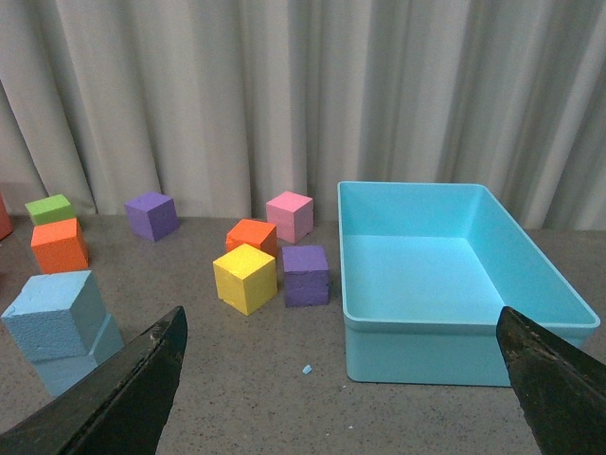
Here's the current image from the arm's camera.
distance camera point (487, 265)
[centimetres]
57.2 cm

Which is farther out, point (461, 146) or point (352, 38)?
point (461, 146)

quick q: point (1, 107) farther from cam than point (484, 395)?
yep

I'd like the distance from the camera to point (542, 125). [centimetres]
65.4 cm

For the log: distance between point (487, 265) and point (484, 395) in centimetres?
23.7 cm

